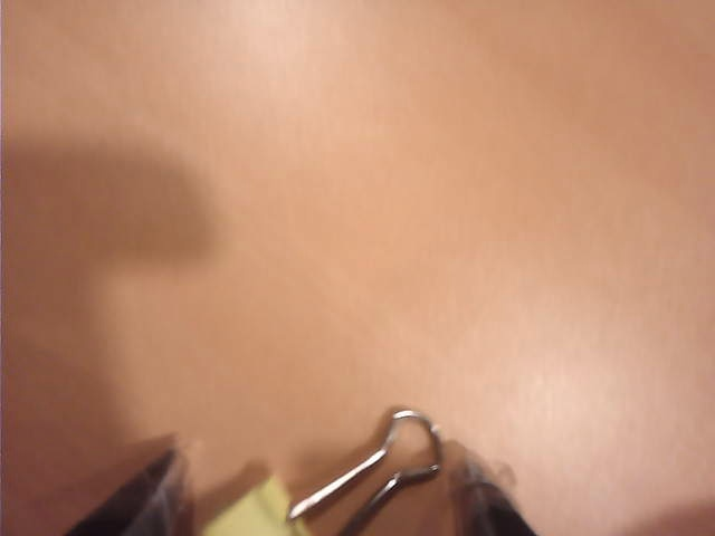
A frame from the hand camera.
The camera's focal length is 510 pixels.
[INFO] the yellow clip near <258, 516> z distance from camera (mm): 98
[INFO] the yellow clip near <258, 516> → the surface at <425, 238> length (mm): 66
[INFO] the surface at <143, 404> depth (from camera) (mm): 103
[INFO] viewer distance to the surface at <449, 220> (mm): 113
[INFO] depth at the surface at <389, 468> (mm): 105
